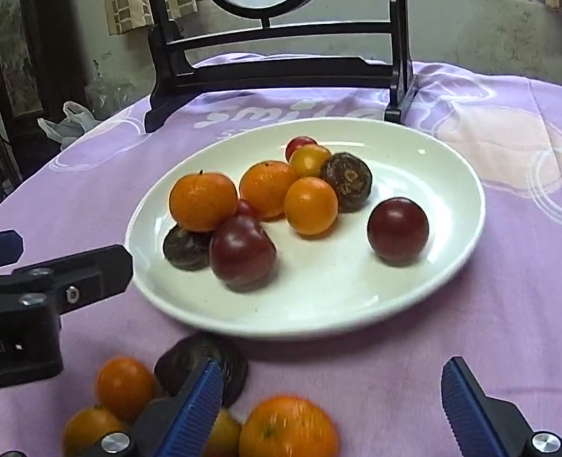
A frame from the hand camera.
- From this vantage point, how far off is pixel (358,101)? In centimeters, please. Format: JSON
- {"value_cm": 46.4}
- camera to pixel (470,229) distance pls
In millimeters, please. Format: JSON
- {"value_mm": 218}
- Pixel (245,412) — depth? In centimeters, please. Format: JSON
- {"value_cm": 18.6}
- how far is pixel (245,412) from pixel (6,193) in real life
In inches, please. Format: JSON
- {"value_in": 80.6}
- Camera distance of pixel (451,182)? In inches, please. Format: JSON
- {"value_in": 10.8}
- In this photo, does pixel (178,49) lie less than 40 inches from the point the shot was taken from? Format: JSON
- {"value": true}
